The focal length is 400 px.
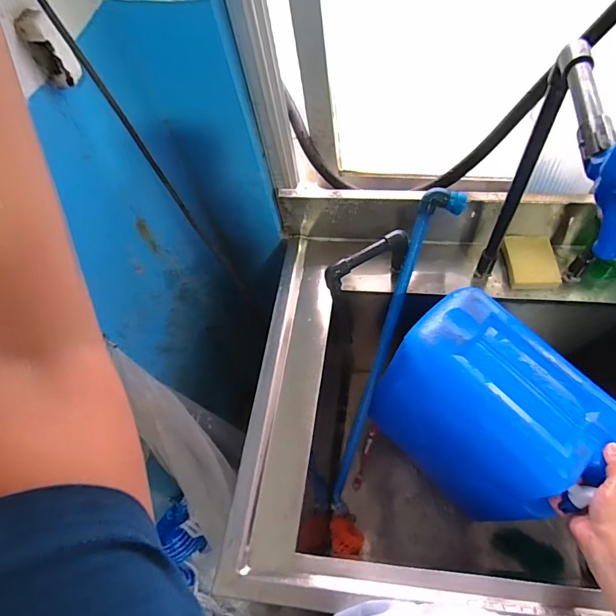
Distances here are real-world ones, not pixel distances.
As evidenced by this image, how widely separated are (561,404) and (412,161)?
53.2 cm

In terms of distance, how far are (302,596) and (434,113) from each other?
2.654ft

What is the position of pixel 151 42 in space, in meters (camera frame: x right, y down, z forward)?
(-0.196, -0.337, 0.588)

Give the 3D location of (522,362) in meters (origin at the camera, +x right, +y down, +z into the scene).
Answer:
(0.293, 0.075, 0.516)

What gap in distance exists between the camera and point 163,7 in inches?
21.99

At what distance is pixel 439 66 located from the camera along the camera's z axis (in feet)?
2.395

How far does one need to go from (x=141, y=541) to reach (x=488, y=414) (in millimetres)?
453

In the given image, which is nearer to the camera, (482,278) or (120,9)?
(120,9)

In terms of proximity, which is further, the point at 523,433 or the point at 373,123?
the point at 373,123

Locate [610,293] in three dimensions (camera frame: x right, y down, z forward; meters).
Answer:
(0.517, -0.022, 0.646)

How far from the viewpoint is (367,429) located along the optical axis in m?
0.921

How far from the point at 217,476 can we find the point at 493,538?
1.916ft

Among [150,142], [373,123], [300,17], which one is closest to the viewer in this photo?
[300,17]

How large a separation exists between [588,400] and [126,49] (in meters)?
0.761

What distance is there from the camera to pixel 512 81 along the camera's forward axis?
25.76 inches

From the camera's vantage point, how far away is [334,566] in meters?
0.497

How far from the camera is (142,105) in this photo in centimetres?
65.8

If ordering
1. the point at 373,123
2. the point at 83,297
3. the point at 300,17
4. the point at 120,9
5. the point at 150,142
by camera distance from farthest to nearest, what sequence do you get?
the point at 373,123
the point at 150,142
the point at 300,17
the point at 120,9
the point at 83,297

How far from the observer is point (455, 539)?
0.773m

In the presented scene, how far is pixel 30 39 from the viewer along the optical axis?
1.481ft

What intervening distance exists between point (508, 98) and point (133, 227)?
0.618 meters

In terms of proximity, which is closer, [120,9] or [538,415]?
[538,415]

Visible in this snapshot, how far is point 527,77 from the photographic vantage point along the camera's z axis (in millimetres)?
636
